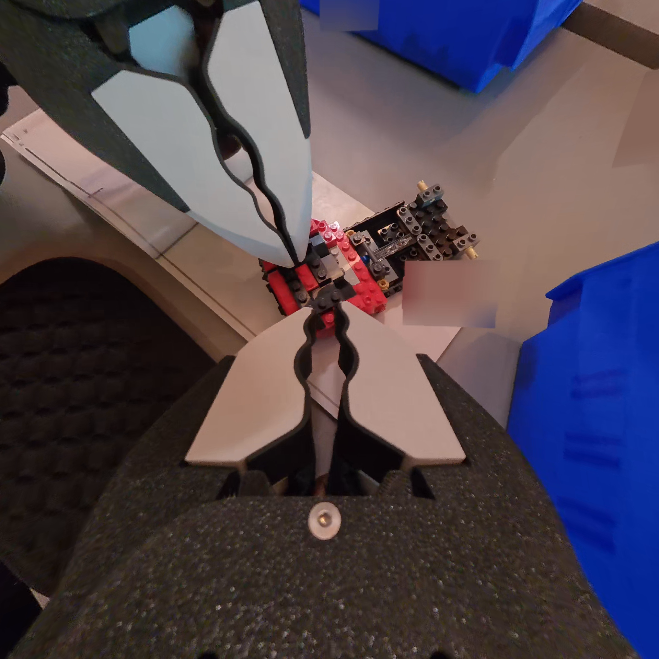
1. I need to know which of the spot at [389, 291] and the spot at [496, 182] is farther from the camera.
spot at [496, 182]
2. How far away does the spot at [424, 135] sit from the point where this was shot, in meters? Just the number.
0.222
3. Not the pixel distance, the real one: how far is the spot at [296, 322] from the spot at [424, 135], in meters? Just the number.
0.209
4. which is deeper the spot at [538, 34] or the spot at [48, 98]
spot at [538, 34]
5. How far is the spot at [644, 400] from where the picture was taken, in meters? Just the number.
0.082
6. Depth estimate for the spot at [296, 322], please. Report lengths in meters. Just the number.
0.111
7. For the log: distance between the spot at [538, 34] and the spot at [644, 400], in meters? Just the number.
0.259
